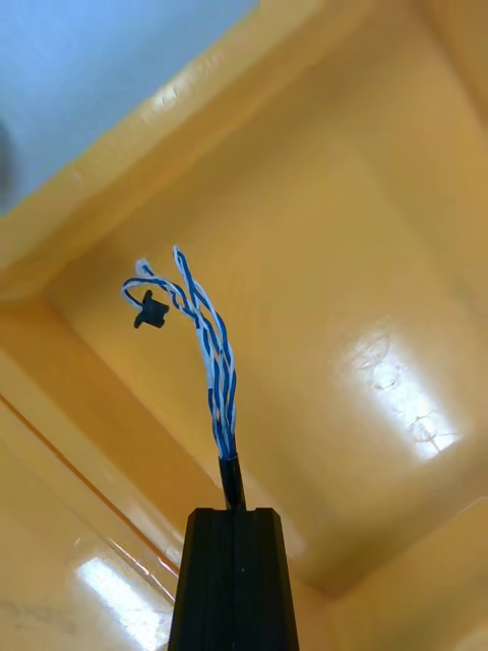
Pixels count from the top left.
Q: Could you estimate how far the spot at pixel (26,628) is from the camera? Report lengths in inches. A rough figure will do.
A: It's 11 inches away.
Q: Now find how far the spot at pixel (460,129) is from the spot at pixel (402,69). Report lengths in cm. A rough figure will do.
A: About 5 centimeters.
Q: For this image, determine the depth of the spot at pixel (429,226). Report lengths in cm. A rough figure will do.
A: I'd say 24 centimeters.
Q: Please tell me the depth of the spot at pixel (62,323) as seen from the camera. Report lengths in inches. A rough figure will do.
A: Roughly 9 inches from the viewpoint.
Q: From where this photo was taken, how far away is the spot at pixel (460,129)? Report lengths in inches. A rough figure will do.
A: Looks like 9 inches.
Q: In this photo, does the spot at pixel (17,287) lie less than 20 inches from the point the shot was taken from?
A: yep
